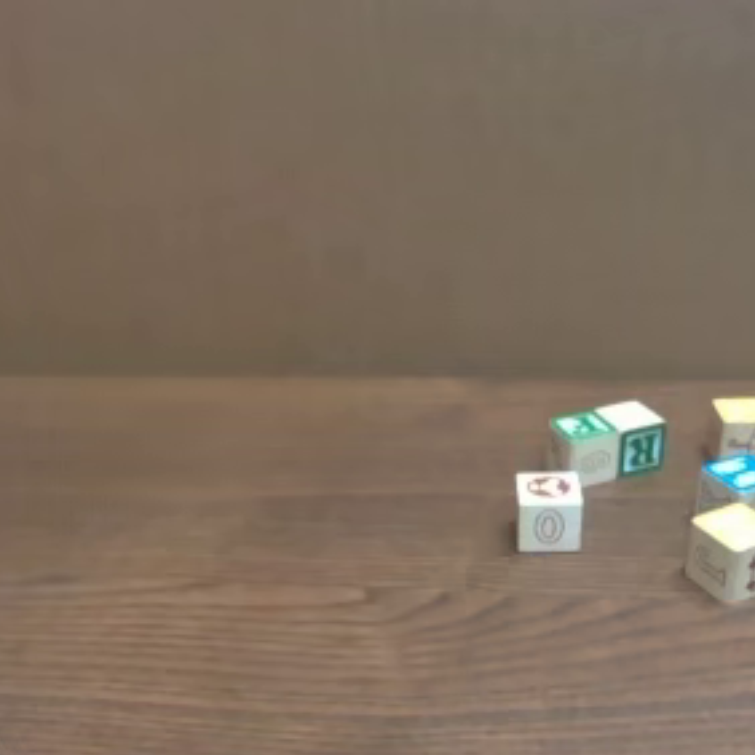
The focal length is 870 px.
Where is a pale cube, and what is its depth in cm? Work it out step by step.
Location: (550, 491)
Edge pixels: (550, 472), (550, 550)
Size in the image = 550 - 472 = 78 px
Actual size ≈ 3.8 cm
Depth = focal length · actual size / size in the image = 870 · 3.8 / 78 = 42.4 cm
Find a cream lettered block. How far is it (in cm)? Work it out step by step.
Location: (734, 534)
Edge pixels: (727, 601), (742, 504)
Size in the image = √((742 - 727)² + (601 - 504)²) = 98 px
Actual size ≈ 4.6 cm
Depth = focal length · actual size / size in the image = 870 · 4.6 / 98 = 40.8 cm
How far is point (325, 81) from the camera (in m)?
0.56
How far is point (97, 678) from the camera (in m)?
0.37
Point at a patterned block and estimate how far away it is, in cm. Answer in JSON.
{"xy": [740, 480], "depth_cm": 42.4}
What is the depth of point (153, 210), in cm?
62.8
